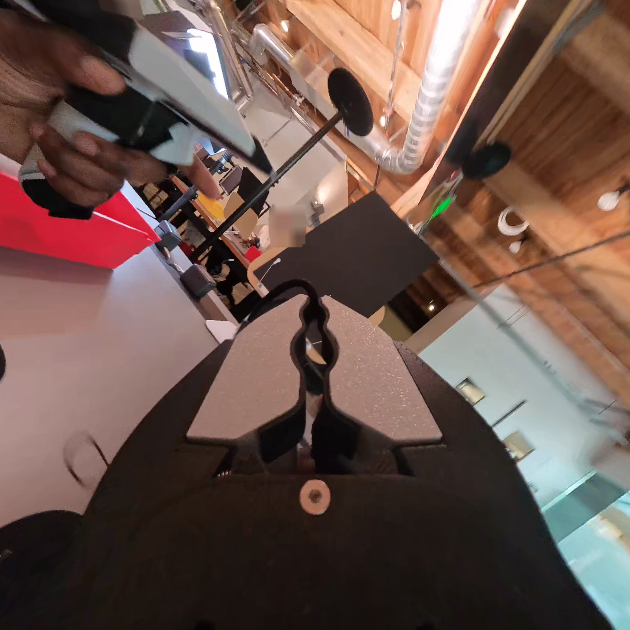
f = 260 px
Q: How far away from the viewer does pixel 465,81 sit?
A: 2.62 m
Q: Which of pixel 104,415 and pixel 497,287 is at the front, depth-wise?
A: pixel 104,415
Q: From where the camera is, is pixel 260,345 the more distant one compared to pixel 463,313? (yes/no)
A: no
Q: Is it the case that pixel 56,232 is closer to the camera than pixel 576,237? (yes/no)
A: yes
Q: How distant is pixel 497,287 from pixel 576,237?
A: 1.96 m
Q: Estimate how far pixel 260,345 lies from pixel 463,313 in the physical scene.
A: 5.43 m
